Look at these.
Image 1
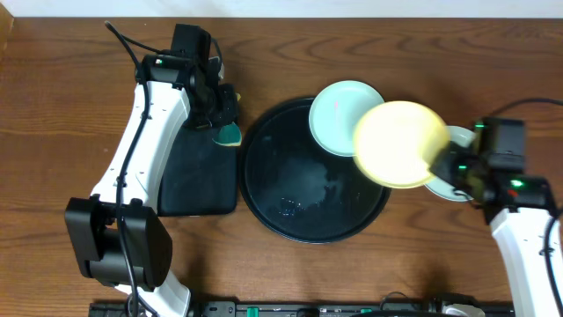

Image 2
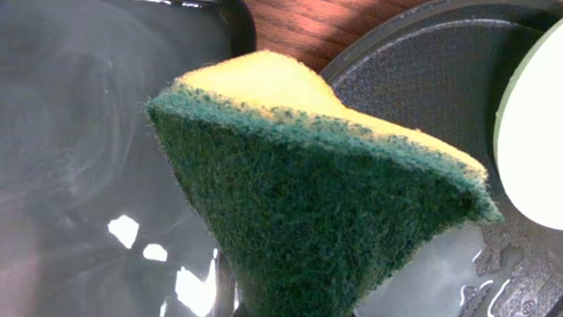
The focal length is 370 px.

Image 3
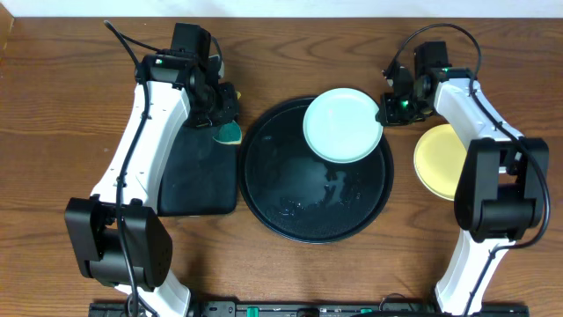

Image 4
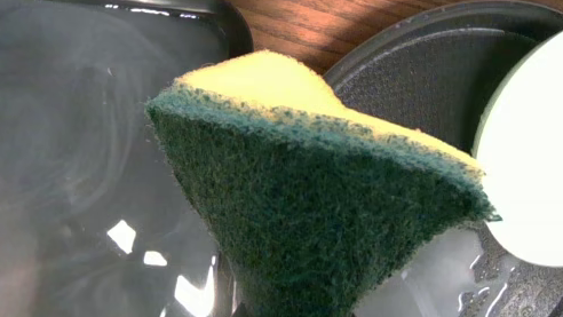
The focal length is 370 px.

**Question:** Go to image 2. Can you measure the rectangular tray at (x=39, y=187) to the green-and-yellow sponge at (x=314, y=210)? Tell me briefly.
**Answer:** ~21.2 centimeters

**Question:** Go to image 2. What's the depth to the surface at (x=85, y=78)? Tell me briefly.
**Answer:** Depth: 20.5 centimeters.

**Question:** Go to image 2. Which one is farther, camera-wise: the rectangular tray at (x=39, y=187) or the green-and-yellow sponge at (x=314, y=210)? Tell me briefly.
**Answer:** The rectangular tray sits farther back.

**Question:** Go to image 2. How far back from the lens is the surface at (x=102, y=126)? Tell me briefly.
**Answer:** The surface at (x=102, y=126) sits about 21.3 centimeters away.

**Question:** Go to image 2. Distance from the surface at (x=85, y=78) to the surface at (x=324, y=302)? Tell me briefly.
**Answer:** Just about 19.5 centimeters.

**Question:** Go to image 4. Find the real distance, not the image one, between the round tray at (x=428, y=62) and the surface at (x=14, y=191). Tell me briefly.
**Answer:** Looks like 26.6 centimeters.

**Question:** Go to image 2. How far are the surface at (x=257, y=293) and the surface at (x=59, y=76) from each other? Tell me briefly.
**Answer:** 19.1 centimeters or so.

